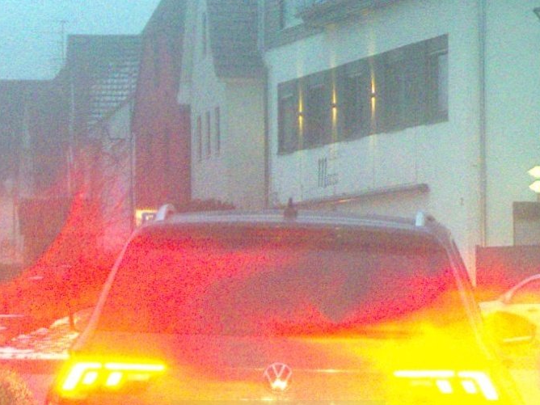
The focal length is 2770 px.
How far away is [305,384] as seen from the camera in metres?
9.55

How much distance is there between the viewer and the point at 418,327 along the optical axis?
376 inches

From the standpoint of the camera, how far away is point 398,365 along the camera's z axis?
376 inches

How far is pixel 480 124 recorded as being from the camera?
54.9m

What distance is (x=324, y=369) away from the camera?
9540 millimetres

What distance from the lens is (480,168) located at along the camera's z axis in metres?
55.1

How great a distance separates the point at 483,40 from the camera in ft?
181
